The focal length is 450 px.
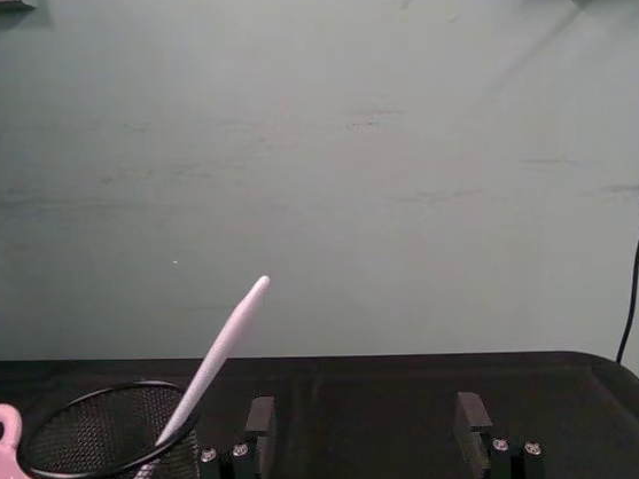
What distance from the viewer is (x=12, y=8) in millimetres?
748

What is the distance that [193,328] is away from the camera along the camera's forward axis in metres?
0.867

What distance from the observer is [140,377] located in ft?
1.620

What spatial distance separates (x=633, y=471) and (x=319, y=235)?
56.3 centimetres

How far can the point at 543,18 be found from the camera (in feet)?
2.302

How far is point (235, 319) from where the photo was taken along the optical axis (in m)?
0.235

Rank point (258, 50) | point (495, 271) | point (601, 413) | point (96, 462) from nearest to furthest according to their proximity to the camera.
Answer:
1. point (96, 462)
2. point (601, 413)
3. point (258, 50)
4. point (495, 271)

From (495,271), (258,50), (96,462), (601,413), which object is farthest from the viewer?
(495,271)

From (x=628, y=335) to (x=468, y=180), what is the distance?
1.277 ft

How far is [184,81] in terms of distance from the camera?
0.766m

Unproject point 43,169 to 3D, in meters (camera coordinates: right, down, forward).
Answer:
(-0.494, -0.126, 0.820)

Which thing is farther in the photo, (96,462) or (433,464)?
(433,464)

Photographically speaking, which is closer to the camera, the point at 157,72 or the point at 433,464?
the point at 433,464

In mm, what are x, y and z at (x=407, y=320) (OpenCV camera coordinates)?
(164, 150, 832)

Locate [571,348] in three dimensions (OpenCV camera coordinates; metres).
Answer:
(0.471, 0.205, 0.821)

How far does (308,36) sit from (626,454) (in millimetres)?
687

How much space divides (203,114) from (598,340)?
820 mm

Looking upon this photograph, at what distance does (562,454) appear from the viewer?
355mm

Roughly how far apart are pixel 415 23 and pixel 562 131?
0.301 meters

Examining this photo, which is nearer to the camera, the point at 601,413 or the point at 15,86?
the point at 601,413

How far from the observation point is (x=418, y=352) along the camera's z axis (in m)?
0.845

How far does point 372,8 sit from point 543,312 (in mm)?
606

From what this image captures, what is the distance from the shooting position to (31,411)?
1.457 ft
